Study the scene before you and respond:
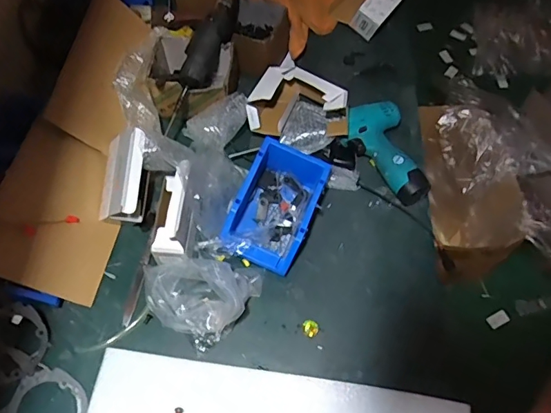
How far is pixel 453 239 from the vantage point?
1.50 metres

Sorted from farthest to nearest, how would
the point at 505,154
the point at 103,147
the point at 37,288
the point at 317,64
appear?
1. the point at 505,154
2. the point at 317,64
3. the point at 103,147
4. the point at 37,288

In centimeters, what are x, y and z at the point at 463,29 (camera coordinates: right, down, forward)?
(76.8, -72.3, 190.9)

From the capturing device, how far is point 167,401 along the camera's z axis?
63.0 cm

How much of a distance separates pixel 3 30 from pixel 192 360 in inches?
25.14

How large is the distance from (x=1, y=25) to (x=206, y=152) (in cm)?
42.0

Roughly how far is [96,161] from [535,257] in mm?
1290

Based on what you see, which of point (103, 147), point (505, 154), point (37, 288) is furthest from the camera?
point (505, 154)

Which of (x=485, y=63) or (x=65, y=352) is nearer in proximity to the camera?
(x=65, y=352)

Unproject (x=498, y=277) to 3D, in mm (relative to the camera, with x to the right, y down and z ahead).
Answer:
(691, 219, 1447)

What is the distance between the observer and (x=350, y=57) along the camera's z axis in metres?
0.92

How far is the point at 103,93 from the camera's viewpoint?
0.77m

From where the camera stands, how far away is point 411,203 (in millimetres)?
769

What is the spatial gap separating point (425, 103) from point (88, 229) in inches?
42.68

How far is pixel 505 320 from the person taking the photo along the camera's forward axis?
4.617 ft

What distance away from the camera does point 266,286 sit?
2.344 feet

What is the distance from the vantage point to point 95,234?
725mm

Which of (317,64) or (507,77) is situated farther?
(507,77)

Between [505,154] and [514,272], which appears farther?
[514,272]

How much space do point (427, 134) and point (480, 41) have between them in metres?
0.76

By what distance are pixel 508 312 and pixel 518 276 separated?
116 millimetres

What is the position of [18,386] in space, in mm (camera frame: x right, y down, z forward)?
(-350, 245, 637)

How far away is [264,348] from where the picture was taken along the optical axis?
66.8cm
